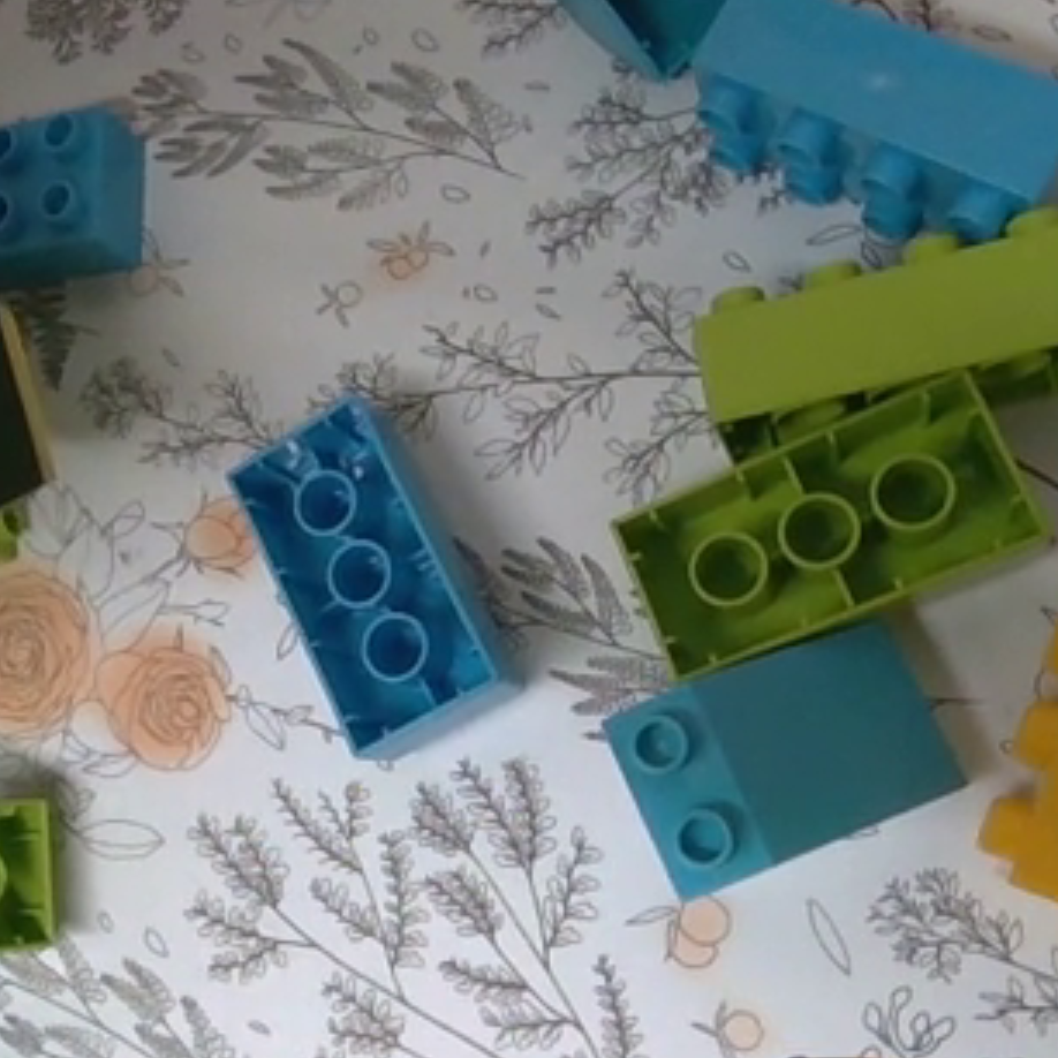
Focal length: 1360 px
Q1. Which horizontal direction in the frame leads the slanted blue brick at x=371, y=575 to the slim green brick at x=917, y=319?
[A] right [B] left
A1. [A]

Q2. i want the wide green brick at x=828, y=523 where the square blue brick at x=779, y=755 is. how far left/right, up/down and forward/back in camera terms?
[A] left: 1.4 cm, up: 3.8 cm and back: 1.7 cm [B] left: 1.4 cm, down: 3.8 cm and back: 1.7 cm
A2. [B]

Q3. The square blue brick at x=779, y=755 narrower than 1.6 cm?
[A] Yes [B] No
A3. [B]

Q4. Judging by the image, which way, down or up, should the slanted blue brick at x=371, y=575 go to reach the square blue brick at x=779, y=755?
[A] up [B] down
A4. [B]

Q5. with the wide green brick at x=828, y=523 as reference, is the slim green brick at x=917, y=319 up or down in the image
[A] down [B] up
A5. [B]

